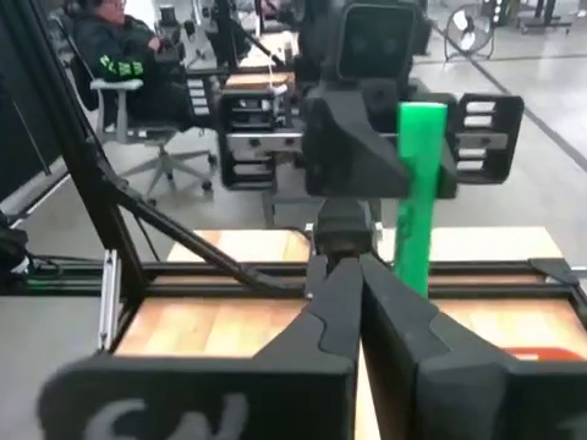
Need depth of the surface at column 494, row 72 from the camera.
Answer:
4.012 metres.
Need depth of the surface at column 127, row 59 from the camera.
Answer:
1.839 metres.
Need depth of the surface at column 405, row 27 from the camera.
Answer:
0.245 metres.
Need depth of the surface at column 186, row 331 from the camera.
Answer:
0.625 metres.
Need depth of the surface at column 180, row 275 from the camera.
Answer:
0.714 metres.
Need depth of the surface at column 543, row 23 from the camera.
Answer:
4.695 metres.
